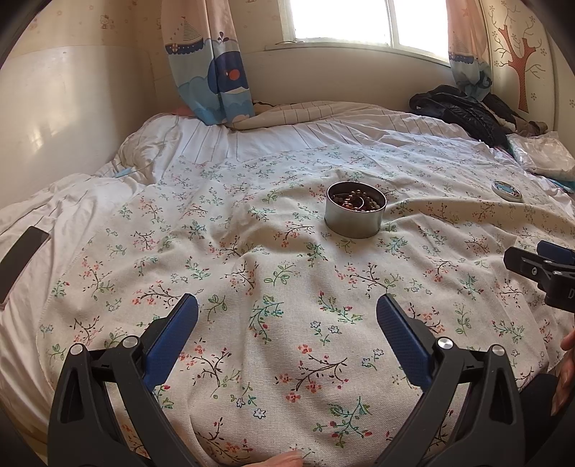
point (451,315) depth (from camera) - 17.5 centimetres
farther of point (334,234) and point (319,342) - point (334,234)
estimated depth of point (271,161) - 59.7 centimetres
